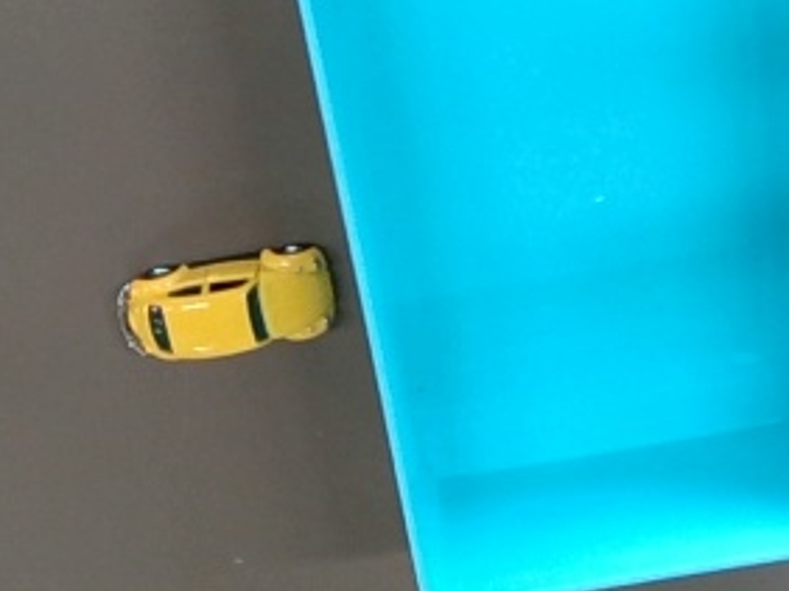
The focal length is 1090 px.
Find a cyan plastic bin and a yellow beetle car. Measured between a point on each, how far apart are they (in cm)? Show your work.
Cyan plastic bin: pixel (630, 91), depth ≈ 52.5 cm
Yellow beetle car: pixel (202, 309), depth ≈ 52.7 cm
Difference in the image plane ≈ 23.3 cm
Depth difference = 52.7 - 52.5 = 0.2 cm
Straight-line distance = sqrt(difference in the image plane^2 + depth difference^2) = sqrt(23.3^2 + 0.2^2) = 23.3 cm
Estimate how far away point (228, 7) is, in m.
0.52
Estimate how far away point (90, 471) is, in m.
0.60
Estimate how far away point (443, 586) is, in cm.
51.1
